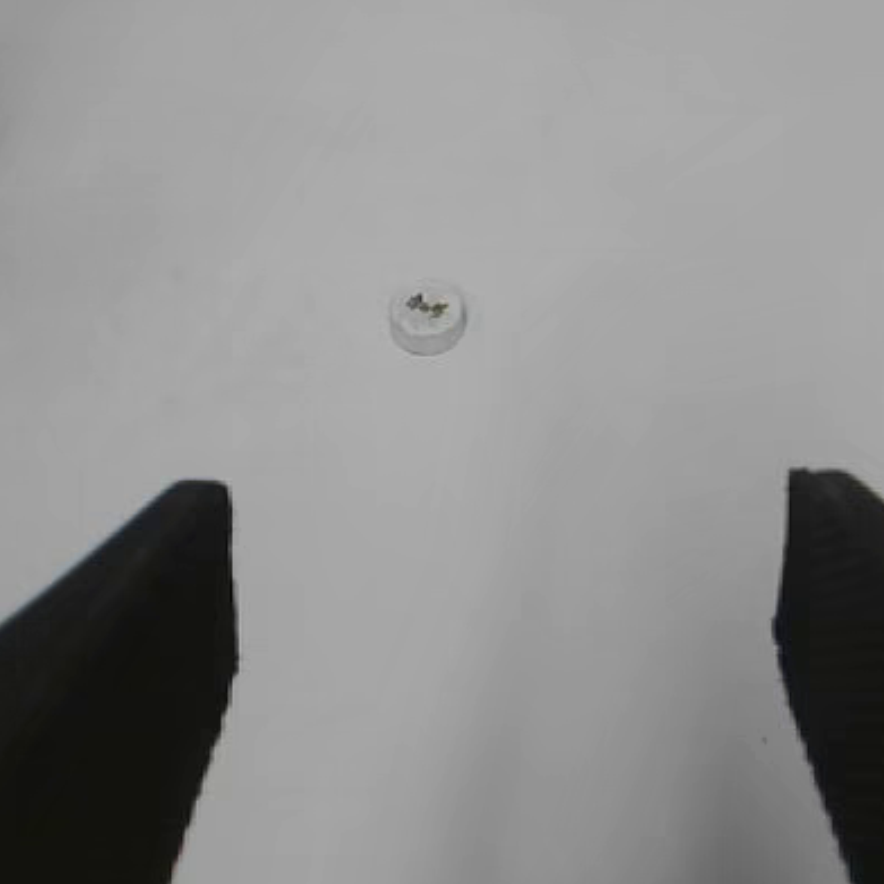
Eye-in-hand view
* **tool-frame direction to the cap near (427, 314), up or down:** Down.
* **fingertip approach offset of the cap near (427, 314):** 0.293 m.
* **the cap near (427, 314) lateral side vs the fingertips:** Left.
